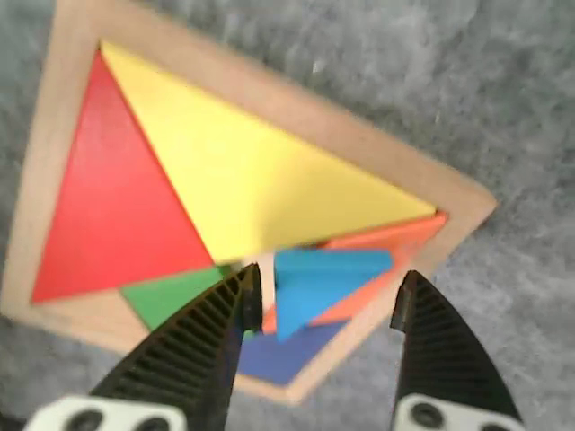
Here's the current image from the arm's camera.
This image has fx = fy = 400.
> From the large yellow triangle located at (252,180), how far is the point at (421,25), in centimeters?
about 6.1 cm
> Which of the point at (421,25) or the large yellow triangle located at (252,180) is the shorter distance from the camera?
the point at (421,25)
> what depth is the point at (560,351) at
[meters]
about 0.170 m
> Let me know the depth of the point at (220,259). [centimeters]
about 13.9 cm
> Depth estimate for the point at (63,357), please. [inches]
about 6.9 in
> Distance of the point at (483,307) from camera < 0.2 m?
yep
